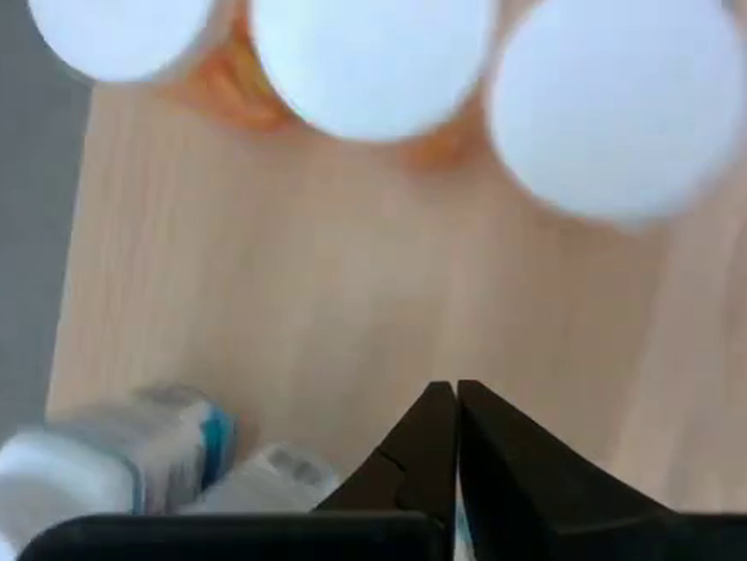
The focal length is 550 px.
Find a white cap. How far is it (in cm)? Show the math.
Pixel: (371, 61)
Opposite edges: (266, 71), (481, 71)
Size in the image = 481 − 266 = 215 px
Real size ≈ 4.1 cm
Distance from the camera = focal length × real size ÷ size in the image = 550 × 4.1 ÷ 215 = 10.5 cm
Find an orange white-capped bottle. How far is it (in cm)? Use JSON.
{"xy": [168, 44], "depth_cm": 11.1}
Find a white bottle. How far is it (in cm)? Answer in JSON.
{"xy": [127, 458], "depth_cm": 13.8}
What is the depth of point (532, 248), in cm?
16.7
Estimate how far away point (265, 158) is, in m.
0.179
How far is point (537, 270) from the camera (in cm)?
16.8
